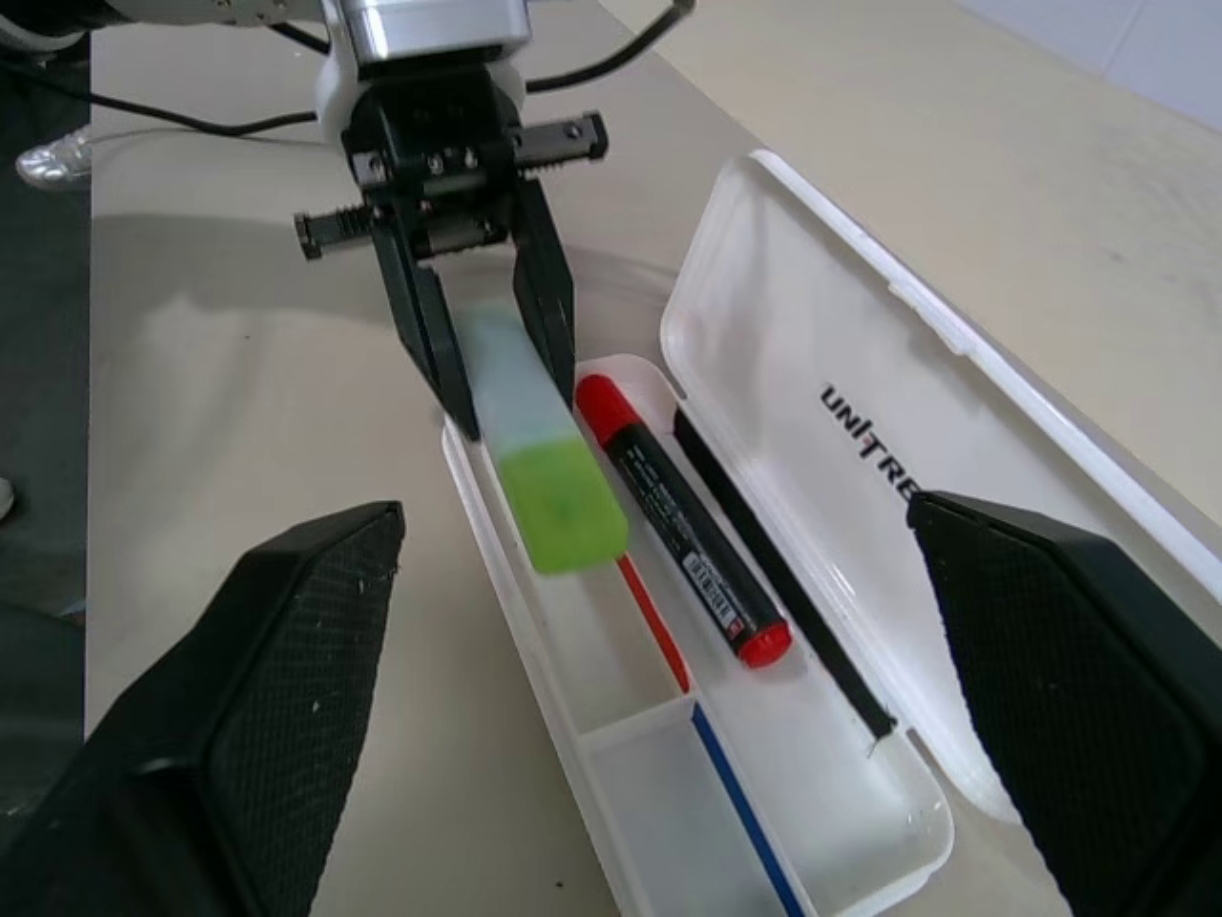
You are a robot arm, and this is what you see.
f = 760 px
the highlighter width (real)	2.6cm
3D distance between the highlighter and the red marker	6.2cm
